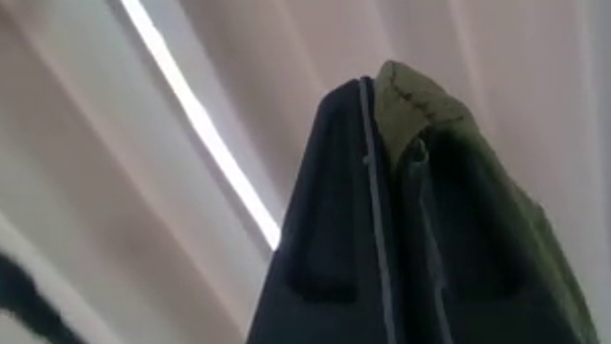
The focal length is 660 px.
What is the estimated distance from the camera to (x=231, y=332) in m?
1.01

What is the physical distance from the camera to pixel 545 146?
79.7cm

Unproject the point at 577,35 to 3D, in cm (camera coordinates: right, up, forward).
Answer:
(27.7, 14.0, 66.3)

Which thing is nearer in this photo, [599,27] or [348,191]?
[348,191]

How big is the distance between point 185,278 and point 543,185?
485 millimetres

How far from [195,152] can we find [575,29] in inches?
15.97

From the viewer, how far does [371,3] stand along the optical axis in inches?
23.63

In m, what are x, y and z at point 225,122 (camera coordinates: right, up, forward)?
(-0.078, 0.049, 0.649)

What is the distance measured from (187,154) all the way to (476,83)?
33.7cm

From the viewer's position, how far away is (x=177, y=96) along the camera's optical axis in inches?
24.76

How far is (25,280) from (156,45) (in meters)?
0.22

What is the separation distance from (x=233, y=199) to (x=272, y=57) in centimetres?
16.5

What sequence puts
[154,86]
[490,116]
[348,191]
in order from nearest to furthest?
[348,191]
[154,86]
[490,116]

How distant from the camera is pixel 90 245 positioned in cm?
77.0

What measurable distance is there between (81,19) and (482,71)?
0.42m

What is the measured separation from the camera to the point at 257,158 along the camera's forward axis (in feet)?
2.25

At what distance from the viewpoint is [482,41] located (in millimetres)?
706

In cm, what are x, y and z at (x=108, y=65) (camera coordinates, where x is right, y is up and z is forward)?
(-18.4, 10.0, 62.0)

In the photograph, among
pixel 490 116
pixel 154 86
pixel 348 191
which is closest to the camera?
pixel 348 191

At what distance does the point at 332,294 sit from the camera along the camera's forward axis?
8.2 cm

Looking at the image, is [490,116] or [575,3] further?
[490,116]

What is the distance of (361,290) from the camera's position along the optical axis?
3.29 inches
